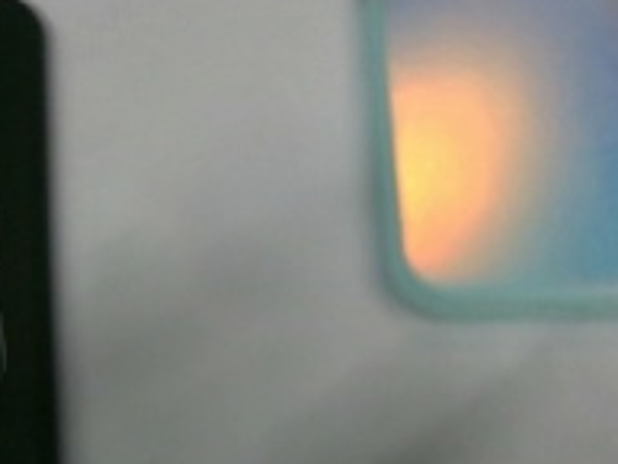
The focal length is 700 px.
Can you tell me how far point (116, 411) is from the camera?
0.14 metres

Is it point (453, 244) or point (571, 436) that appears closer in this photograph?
point (571, 436)

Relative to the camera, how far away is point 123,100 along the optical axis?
182mm

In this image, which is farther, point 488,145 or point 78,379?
point 488,145

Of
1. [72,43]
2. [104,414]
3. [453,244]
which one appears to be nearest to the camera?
[104,414]

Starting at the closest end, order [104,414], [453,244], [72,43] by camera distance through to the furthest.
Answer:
[104,414], [453,244], [72,43]

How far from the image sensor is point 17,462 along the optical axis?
0.423 ft

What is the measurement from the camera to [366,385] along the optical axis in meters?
0.15

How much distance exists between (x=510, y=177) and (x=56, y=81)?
122 millimetres

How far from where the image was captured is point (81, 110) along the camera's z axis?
181 millimetres

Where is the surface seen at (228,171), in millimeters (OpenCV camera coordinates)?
(-20, -15, 172)

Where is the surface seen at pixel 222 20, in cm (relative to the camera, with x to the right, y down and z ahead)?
(-2.5, -6.1, 19.7)

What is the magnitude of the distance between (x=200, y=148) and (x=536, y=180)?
8.4 centimetres

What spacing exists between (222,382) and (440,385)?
0.05 meters

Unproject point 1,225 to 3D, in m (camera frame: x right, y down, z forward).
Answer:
(-0.069, -0.001, 0.152)

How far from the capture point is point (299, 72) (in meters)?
0.19

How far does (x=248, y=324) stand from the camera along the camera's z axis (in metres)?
0.15

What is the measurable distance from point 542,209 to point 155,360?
0.10m

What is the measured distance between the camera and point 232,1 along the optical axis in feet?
0.66

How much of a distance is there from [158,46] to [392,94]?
0.07 meters

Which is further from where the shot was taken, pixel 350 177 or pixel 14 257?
pixel 350 177

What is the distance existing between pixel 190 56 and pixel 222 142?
31 millimetres

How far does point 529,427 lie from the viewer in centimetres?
14.5
